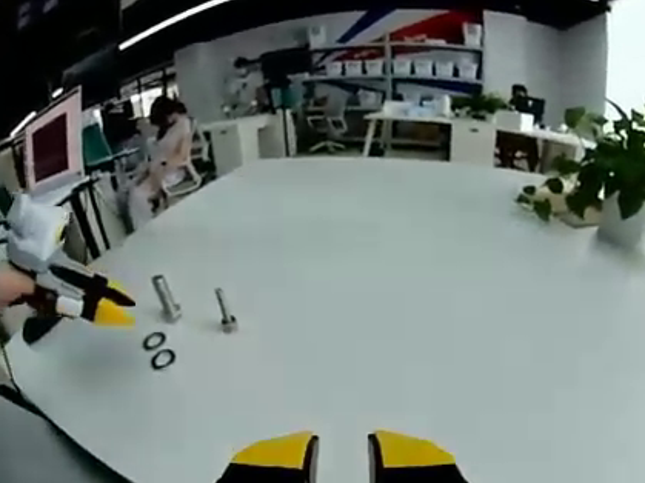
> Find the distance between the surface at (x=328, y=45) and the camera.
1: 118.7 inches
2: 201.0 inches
2: 201.0 inches
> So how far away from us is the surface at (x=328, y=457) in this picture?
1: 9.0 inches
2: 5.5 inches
1: 9.0 inches
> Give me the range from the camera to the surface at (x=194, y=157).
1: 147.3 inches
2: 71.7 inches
1: 147.3 inches
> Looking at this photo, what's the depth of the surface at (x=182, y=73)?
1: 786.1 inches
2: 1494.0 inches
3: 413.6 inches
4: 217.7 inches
4: 217.7 inches
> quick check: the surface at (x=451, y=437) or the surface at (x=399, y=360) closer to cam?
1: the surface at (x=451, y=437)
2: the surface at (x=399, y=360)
1: the surface at (x=451, y=437)
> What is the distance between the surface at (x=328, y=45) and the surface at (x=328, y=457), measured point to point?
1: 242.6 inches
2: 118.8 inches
1: 242.6 inches
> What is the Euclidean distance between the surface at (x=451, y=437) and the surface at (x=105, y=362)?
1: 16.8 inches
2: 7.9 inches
1: 16.8 inches
